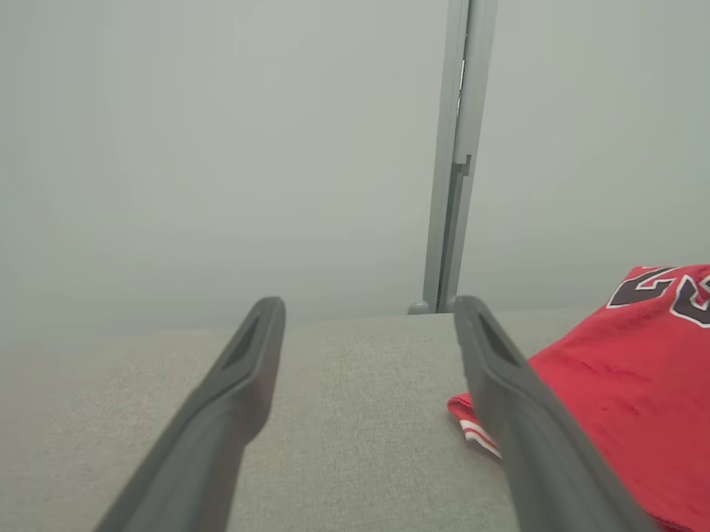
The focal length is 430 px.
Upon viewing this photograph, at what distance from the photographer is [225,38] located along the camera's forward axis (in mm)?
522

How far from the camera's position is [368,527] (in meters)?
0.23

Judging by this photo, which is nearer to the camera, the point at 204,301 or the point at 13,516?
the point at 13,516

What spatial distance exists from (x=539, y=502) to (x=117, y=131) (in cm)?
62.8

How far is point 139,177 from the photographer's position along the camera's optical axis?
0.58 metres

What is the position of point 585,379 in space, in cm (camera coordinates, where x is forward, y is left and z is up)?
(26.4, -14.3, -7.1)

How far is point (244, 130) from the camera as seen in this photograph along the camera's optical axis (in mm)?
577

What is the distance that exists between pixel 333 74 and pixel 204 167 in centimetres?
21.5

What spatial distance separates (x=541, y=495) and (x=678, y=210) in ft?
2.90

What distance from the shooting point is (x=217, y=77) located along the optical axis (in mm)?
541

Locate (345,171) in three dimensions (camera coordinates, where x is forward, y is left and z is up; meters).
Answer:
(0.625, 0.015, 0.137)

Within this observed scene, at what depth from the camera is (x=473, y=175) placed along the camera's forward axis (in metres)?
0.67

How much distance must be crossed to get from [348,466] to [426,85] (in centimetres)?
49.8

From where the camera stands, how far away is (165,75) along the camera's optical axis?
53.0cm

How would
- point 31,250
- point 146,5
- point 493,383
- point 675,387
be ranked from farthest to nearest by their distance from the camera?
point 31,250
point 146,5
point 675,387
point 493,383

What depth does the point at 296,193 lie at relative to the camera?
627 mm

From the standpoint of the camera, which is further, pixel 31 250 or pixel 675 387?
pixel 31 250

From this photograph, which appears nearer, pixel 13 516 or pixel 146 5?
pixel 13 516

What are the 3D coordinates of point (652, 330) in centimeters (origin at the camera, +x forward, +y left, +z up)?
(27.4, -19.5, -4.3)

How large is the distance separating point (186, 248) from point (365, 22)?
40.0cm

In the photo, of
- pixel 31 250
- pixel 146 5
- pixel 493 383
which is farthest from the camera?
pixel 31 250

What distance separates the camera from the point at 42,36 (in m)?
0.48

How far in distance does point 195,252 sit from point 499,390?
0.62 m
